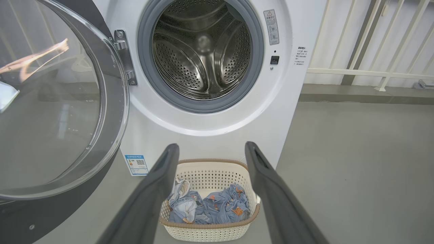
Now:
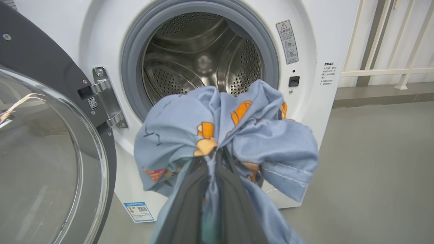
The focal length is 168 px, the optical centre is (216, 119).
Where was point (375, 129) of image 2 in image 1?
[349, 122]
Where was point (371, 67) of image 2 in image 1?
[355, 68]
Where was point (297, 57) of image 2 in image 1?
[278, 40]
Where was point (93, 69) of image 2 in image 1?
[115, 31]
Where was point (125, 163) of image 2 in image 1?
[132, 118]
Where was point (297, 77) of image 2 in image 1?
[277, 56]
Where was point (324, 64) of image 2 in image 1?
[298, 48]
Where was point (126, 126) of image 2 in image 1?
[135, 84]
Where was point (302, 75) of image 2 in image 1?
[281, 55]
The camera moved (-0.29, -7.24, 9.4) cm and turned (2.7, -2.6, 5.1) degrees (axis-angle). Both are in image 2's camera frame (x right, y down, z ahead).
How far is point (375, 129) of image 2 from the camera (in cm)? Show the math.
Same point in image 1: (349, 122)
Lens distortion: too large to triangulate
Estimated depth ≈ 94.4 cm
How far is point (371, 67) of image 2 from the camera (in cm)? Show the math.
Same point in image 1: (355, 68)
Lens distortion: too large to triangulate
Estimated depth ≈ 131.0 cm
